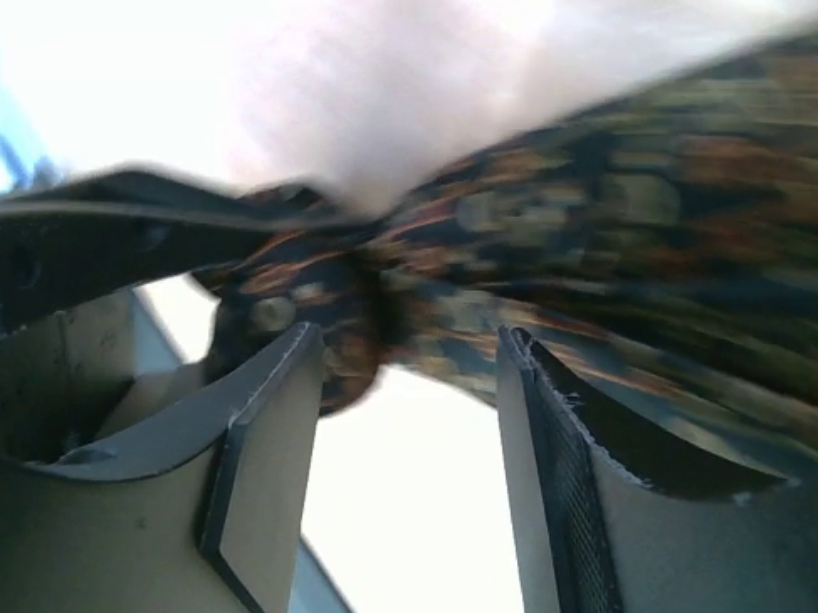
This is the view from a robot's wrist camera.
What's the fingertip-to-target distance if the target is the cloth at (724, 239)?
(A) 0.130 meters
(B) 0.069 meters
B
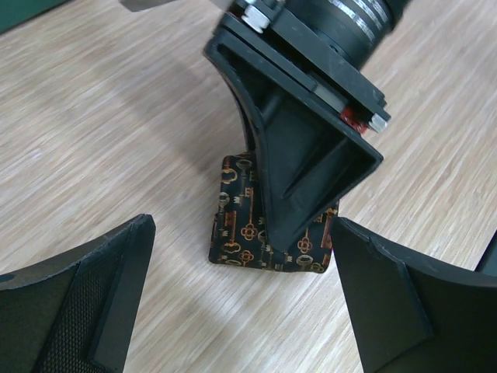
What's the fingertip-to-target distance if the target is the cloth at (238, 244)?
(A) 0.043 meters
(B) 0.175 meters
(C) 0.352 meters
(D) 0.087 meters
A
